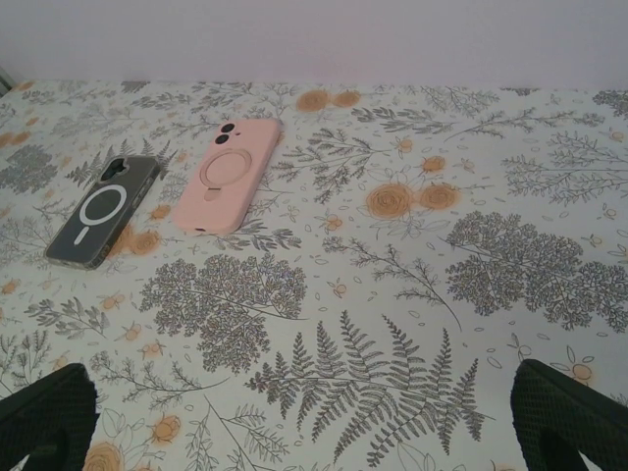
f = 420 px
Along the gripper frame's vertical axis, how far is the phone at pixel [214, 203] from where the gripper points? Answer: 7.2cm down
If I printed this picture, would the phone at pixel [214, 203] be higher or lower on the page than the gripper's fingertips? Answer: Higher
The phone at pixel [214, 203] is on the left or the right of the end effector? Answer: Left
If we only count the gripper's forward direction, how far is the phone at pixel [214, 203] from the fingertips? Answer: Approximately 30.9cm
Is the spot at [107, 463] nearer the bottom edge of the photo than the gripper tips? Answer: Yes
